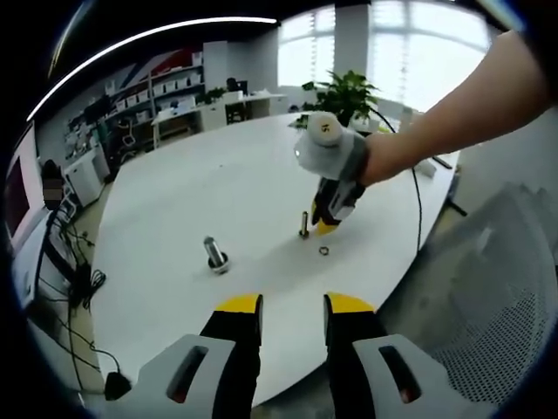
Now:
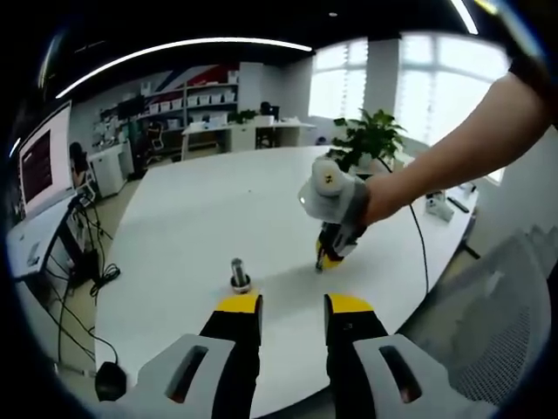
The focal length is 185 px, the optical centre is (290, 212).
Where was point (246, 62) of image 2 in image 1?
[209, 42]
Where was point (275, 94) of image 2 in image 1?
[242, 69]
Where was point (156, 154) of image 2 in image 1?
[129, 150]
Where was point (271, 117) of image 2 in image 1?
[240, 92]
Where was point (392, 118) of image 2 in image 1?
[364, 78]
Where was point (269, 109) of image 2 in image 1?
[237, 85]
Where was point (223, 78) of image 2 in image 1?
[188, 62]
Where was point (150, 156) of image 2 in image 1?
[123, 154]
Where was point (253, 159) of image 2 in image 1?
[226, 134]
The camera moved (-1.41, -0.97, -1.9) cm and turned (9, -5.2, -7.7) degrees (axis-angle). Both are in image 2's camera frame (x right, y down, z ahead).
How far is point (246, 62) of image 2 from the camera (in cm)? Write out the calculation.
Match in image 1: (209, 42)
Lens distortion: too large to triangulate
Depth ≈ 386.8 cm
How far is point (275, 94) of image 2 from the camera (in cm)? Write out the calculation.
Match in image 1: (242, 69)
Lens distortion: too large to triangulate
Depth ≈ 463.2 cm
